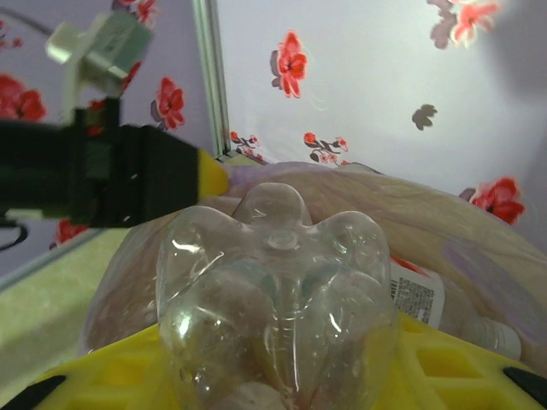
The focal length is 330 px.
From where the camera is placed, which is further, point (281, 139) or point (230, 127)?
point (230, 127)

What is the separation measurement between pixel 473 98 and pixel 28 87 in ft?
2.188

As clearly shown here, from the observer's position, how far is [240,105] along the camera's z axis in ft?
2.546

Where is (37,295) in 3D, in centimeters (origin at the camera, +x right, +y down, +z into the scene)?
(-38.3, 14.5, 52.8)

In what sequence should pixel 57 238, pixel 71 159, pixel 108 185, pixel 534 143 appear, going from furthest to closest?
pixel 57 238 > pixel 534 143 > pixel 108 185 > pixel 71 159

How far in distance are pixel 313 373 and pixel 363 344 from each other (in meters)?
0.011

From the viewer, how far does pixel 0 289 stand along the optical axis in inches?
21.64

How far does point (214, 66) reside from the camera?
740 mm

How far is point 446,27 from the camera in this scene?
0.433m

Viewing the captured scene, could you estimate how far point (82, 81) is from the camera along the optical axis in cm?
19.9

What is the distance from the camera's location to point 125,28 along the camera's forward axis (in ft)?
0.639

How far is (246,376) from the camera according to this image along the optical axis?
64 mm

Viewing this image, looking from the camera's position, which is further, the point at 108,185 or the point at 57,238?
the point at 57,238

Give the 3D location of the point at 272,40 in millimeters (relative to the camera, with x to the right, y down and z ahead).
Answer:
(-7, -312, 625)

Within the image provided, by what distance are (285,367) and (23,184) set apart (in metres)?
0.173

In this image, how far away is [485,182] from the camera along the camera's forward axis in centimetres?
49.5

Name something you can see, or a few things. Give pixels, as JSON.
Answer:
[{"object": "clear bottle", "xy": [278, 282]}]

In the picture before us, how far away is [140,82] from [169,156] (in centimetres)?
53.9
